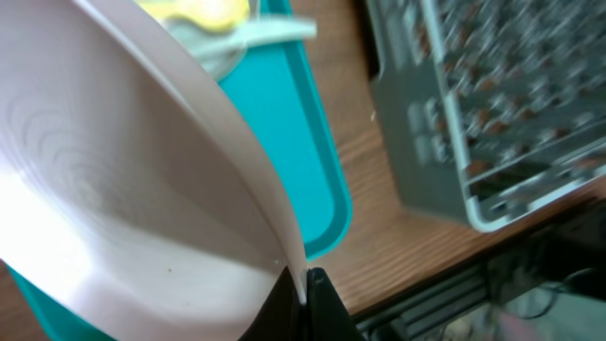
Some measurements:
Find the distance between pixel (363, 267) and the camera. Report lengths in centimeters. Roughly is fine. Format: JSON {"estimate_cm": 36}
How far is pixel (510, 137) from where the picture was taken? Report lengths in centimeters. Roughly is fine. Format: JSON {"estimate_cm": 38}
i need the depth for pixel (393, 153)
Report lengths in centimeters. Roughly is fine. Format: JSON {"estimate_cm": 35}
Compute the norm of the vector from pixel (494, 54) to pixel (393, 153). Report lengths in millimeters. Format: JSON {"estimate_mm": 178}
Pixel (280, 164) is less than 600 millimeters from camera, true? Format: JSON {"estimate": true}
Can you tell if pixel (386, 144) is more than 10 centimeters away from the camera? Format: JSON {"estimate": true}
